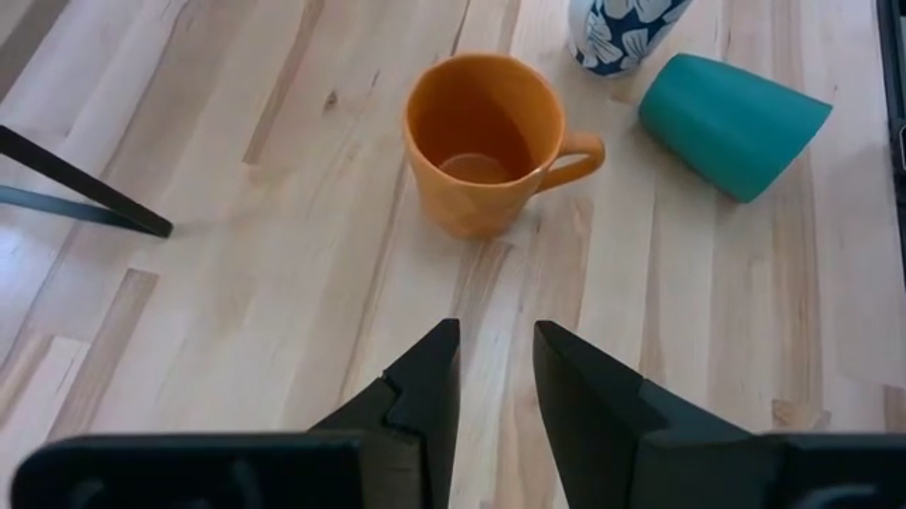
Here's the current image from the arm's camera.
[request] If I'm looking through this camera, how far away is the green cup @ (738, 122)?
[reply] Somewhere near 29.0 cm.
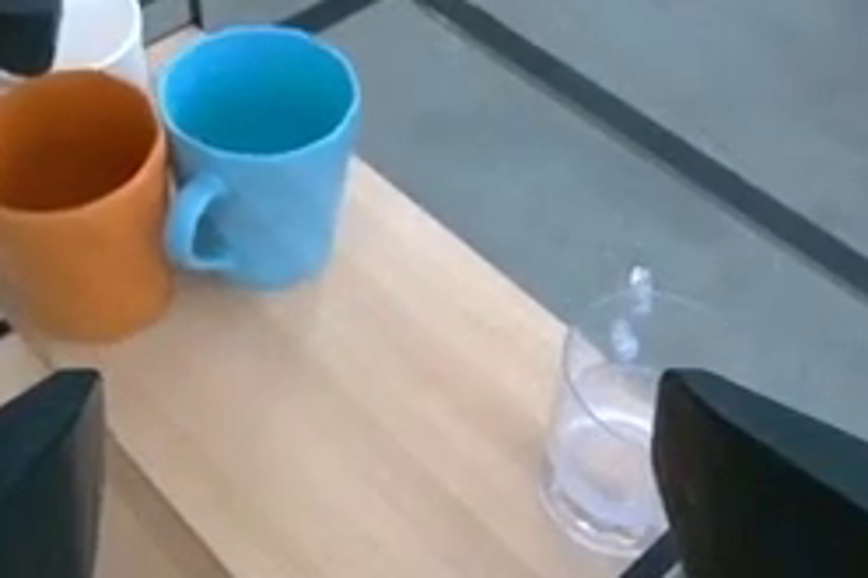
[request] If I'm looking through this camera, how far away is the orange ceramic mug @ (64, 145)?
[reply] Somewhere near 52.2 cm.
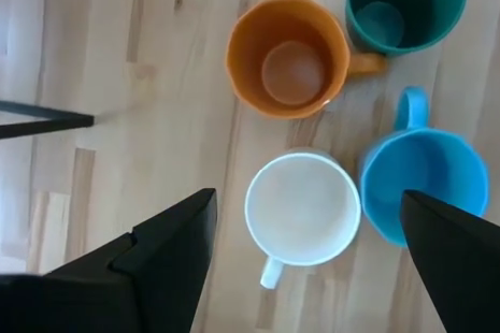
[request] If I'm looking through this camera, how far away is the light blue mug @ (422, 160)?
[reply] Somewhere near 32.9 cm.
